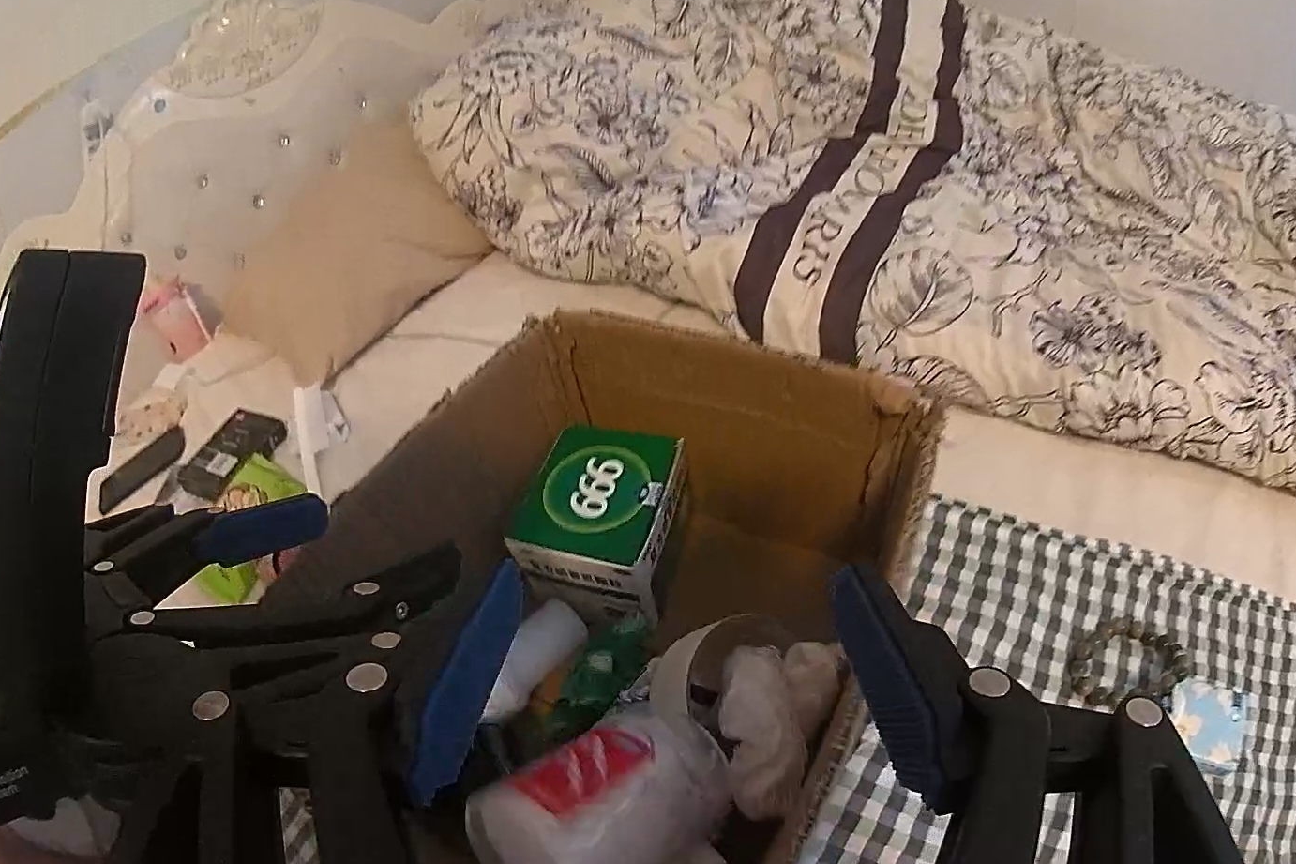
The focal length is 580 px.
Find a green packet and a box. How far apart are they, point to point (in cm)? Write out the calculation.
Green packet: at (260, 484), depth ~ 42.7 cm
Box: at (588, 530), depth ~ 29.4 cm
Gap across the image ~ 33.9 cm
Depth gap = 42.7 - 29.4 = 13.3 cm
Straight-line distance = sqrt(gap across the image**2 + depth gap**2) = sqrt(33.9**2 + 13.3**2) = 36.4 cm
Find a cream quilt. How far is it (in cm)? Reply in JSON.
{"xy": [802, 144], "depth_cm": 62.3}
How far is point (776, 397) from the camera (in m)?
0.29
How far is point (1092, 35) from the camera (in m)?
0.68
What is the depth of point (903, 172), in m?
0.57
